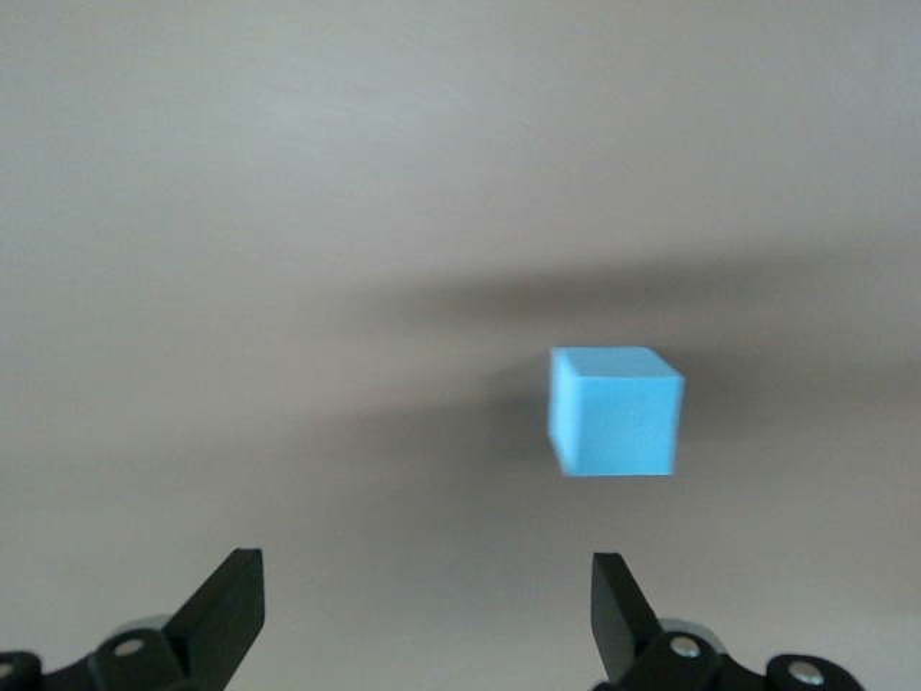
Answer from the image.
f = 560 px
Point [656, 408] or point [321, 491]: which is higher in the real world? Point [656, 408]
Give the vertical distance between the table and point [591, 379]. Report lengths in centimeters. ~7.0 cm
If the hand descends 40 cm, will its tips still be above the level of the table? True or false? False
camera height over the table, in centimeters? ~31.6 cm
